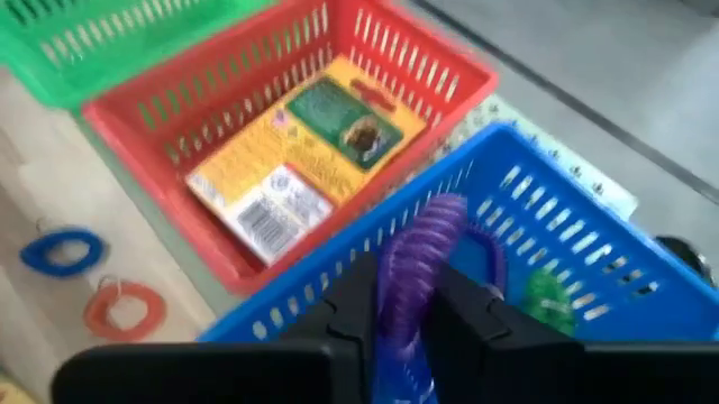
Q: If the blue basket seen at (643,299) were dragged vertically to the bottom of the photo, would the bottom-right quarter contain it?
A: yes
Q: Suppose two copies of the blue basket seen at (643,299) slid sideways at the same speed in opposite directions. Which way, left or right, is the one that exits the photo last going?
A: left
